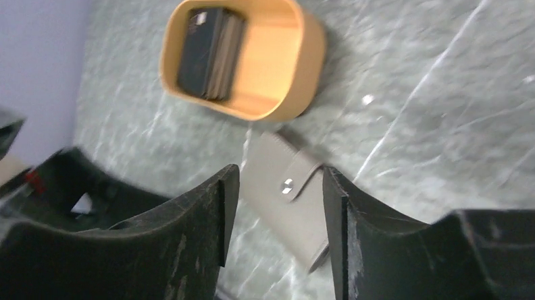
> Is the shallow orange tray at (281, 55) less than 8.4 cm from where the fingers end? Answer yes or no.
no
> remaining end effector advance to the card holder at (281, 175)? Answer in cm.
5.7 cm
